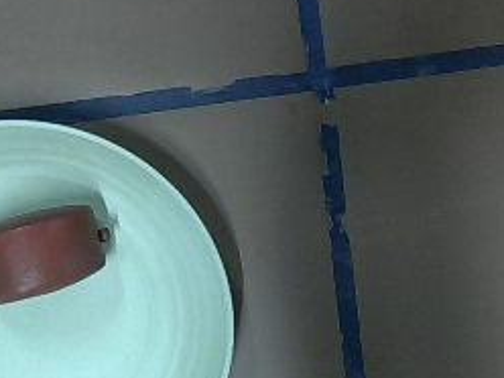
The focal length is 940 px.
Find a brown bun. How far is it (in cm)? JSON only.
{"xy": [33, 257], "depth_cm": 42.5}
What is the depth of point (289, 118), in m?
0.464
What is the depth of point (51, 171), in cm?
45.7
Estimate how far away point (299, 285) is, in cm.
48.0
